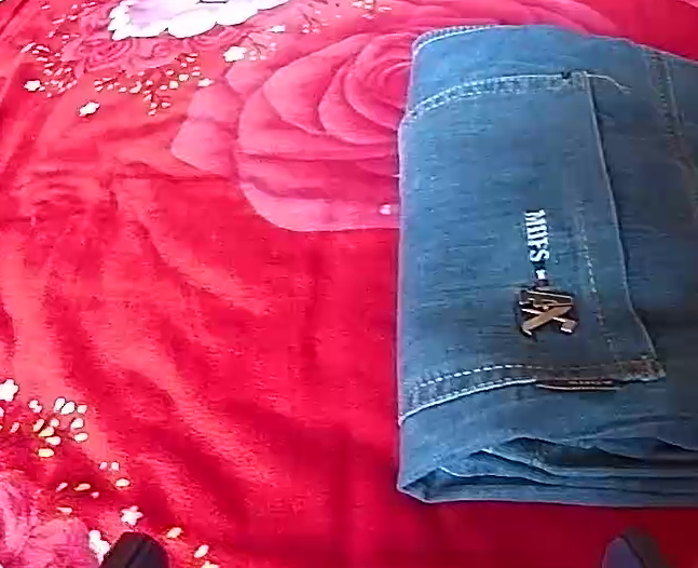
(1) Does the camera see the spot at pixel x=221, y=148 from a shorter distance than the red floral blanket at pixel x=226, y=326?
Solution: no
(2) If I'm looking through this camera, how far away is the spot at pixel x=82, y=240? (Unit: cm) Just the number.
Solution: 30.8
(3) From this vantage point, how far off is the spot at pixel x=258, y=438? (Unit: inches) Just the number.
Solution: 9.0
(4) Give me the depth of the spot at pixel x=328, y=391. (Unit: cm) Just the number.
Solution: 24.0
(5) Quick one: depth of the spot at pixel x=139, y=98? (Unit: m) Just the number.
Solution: 0.383
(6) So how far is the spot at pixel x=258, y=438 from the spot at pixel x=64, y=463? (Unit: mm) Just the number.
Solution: 79
